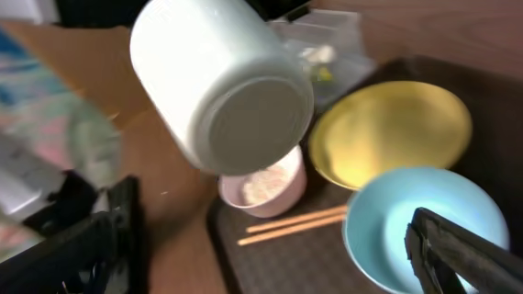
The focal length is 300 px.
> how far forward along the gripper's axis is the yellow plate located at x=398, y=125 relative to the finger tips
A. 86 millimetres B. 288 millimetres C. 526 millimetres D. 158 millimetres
B. 288 millimetres
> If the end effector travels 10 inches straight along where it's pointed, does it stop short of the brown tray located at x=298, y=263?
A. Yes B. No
B. No
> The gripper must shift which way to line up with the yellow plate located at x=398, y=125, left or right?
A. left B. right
B. right
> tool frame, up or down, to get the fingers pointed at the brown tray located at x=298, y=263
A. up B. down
B. down
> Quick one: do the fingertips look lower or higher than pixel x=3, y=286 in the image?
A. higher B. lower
A. higher
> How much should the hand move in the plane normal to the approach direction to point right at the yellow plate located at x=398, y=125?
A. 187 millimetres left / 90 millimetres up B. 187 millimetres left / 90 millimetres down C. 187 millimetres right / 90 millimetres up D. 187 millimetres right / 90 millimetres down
D. 187 millimetres right / 90 millimetres down
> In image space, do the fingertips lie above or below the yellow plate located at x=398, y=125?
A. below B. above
A. below
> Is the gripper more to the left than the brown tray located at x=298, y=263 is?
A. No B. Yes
B. Yes
